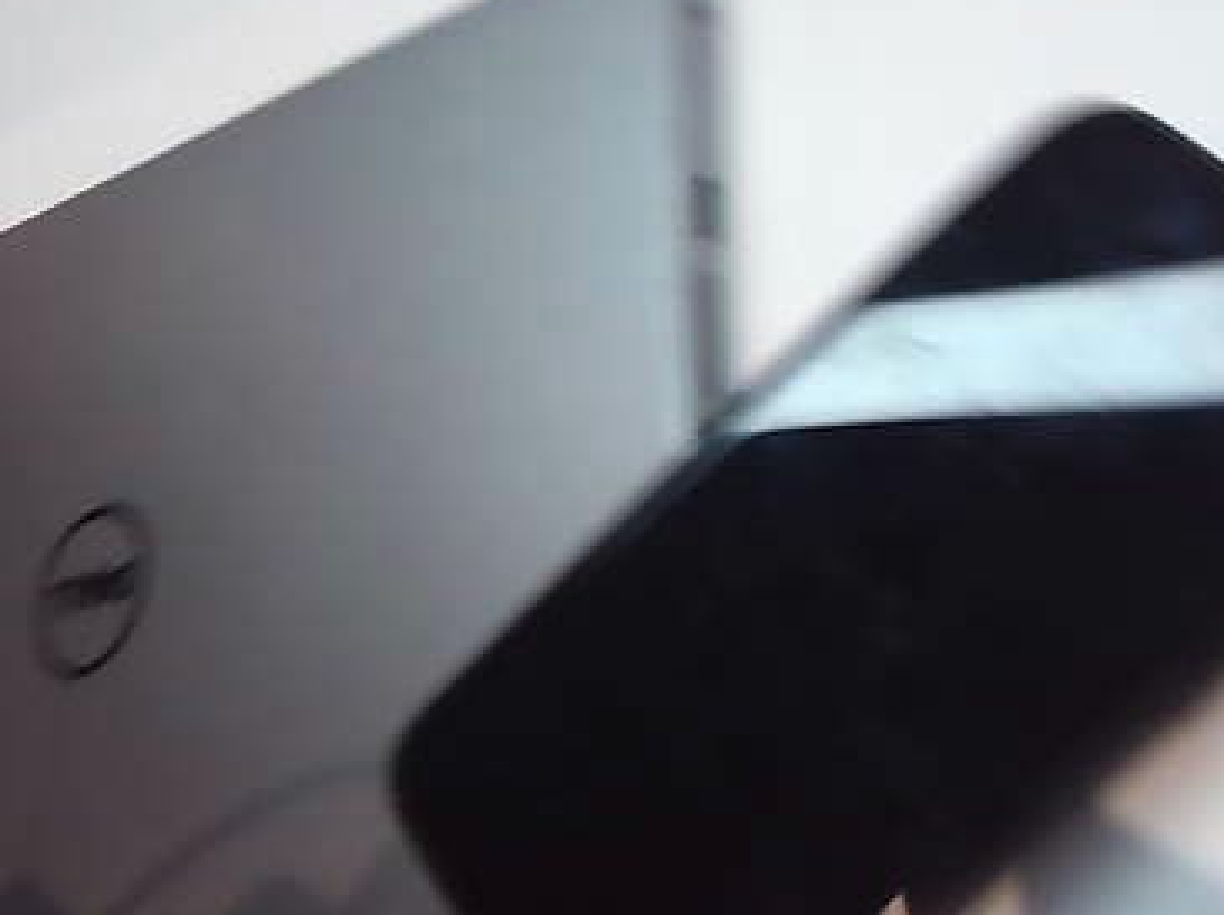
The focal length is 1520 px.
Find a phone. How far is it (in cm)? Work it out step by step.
Position in the image: (937, 608)
Endpoints: (736, 403), (1085, 797)
Span in pixels = √((1085 − 736)² + (797 − 403)²) = 526 px
True span ≈ 8.1 cm
Distance = focal length × true span ÷ span in pixels = 1520 × 8.1 ÷ 526 = 23.4 cm
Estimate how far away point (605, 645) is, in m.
0.246
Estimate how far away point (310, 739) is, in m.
0.296
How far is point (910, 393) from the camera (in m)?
0.235
